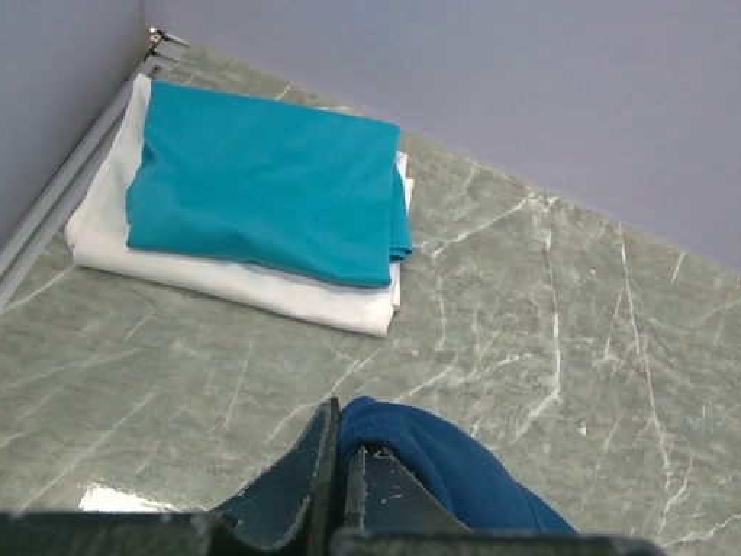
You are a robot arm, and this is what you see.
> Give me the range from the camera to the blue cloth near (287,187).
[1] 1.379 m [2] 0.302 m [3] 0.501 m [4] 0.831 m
3
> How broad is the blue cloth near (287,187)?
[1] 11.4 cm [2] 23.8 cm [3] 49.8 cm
2
